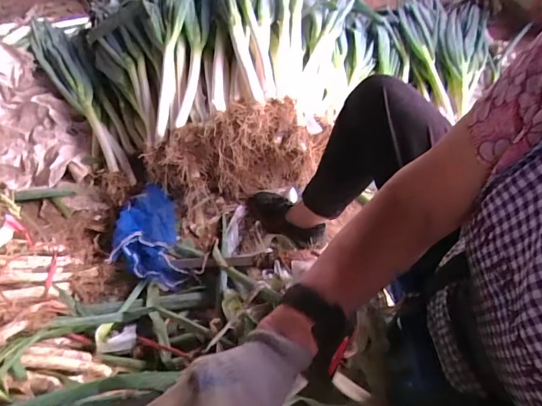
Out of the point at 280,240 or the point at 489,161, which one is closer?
the point at 489,161

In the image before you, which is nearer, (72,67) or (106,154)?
(106,154)

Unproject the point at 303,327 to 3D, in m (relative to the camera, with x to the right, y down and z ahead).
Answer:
(0.028, 0.107, 0.337)

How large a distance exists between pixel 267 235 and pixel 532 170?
68.1 centimetres

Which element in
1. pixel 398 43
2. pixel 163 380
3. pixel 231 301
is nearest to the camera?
pixel 163 380

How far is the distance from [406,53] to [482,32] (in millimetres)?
330

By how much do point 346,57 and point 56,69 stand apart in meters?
1.000

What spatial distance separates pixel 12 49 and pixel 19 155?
0.463 m

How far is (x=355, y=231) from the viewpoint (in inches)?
14.67

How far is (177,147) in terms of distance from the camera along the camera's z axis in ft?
3.106

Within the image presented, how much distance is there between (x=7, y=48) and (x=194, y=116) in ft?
2.689

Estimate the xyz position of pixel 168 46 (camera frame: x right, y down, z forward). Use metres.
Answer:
(-0.291, -0.446, 1.116)

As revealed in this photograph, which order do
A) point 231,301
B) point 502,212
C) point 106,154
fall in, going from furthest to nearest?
point 106,154, point 231,301, point 502,212

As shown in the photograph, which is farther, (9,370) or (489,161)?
(9,370)

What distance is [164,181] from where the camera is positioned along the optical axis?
990 mm

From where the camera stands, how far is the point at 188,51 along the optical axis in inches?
45.37

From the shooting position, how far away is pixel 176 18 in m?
1.168

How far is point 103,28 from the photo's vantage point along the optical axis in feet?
4.309

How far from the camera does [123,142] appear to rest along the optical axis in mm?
1143

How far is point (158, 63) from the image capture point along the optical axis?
1168 mm

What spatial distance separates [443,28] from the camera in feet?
4.491

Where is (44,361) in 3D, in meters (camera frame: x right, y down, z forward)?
(-0.393, 0.277, 0.684)

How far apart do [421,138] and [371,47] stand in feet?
2.698
